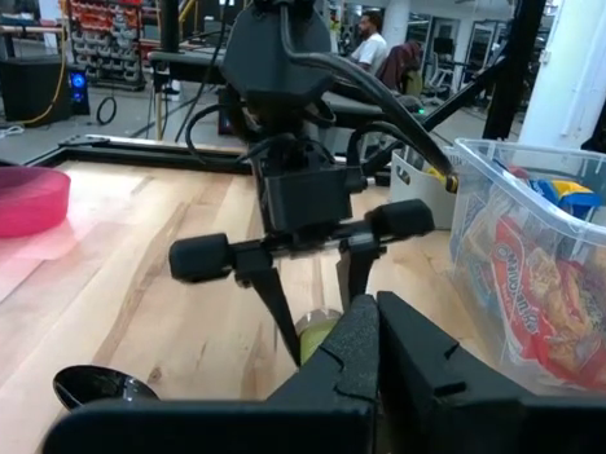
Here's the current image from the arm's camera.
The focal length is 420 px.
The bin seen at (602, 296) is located 245 mm from the end effector's fingertips.
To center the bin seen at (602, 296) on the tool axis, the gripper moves 172 mm to the right and 79 mm down.
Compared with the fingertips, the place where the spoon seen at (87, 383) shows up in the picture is lower.
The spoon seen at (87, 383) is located 218 mm from the end effector's fingertips.
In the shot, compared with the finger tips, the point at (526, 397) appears lower.
